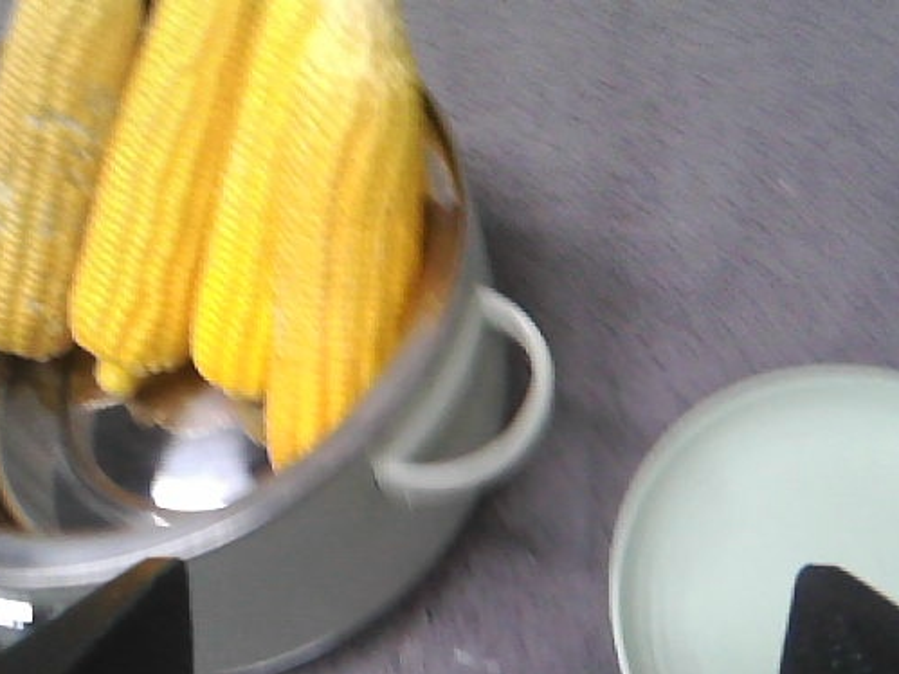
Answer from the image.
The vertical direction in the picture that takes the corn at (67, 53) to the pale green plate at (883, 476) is down.
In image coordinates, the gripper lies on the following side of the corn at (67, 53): right.
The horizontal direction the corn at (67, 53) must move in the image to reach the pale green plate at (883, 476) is right.
